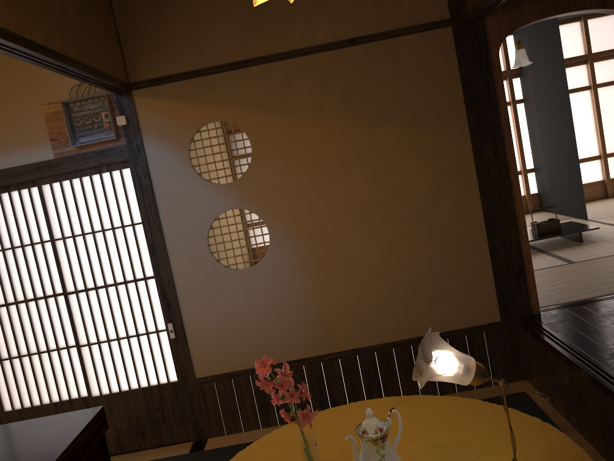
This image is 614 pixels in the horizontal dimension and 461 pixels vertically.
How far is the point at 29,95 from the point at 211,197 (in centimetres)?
138

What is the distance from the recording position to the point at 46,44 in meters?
2.47

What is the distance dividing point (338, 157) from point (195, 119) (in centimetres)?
98

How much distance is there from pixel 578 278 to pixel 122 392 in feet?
11.7

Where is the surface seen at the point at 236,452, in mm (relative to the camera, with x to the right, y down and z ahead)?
(-456, 1441, 3559)

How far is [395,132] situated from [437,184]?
17.5 inches

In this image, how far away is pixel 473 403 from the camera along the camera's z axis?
2.15 meters

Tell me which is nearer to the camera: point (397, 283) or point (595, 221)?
point (397, 283)

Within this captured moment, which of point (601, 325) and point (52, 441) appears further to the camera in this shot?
point (601, 325)

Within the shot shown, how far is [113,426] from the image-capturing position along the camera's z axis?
386 centimetres

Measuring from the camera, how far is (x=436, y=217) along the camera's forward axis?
3.64 m

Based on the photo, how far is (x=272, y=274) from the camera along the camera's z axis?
3.70 metres

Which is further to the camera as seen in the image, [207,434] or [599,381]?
[207,434]

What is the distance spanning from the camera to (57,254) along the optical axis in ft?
12.2

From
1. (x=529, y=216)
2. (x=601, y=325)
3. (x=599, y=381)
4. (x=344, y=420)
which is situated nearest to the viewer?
(x=344, y=420)

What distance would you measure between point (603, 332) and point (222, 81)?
2817 mm

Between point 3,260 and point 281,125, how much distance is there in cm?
380

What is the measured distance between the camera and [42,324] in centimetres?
381

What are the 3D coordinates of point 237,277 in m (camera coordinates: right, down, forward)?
(-0.47, 0.32, 3.70)

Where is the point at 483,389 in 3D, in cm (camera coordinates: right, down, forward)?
(121, 109, 375)

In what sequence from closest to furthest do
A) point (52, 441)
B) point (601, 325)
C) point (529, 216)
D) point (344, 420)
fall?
point (52, 441)
point (344, 420)
point (601, 325)
point (529, 216)

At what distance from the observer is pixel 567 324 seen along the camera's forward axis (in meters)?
3.42

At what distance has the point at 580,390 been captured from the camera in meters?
2.89
